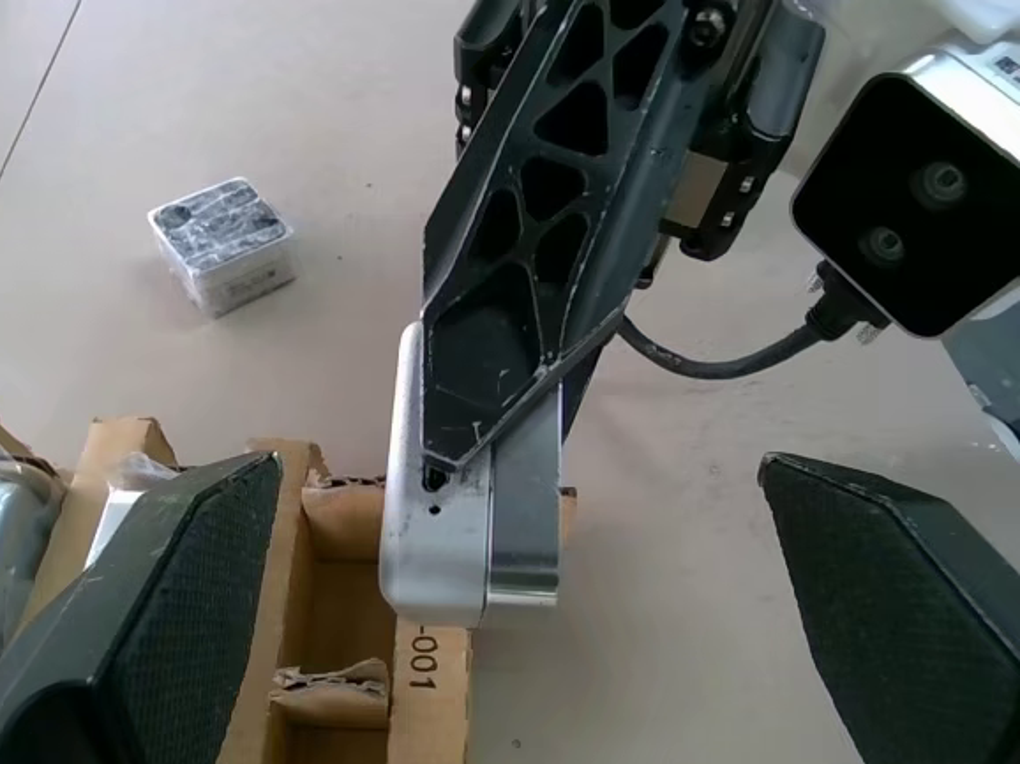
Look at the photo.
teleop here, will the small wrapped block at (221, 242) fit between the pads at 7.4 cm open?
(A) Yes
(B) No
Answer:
(A)
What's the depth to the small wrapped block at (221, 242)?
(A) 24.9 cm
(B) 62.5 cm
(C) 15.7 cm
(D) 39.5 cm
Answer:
(A)
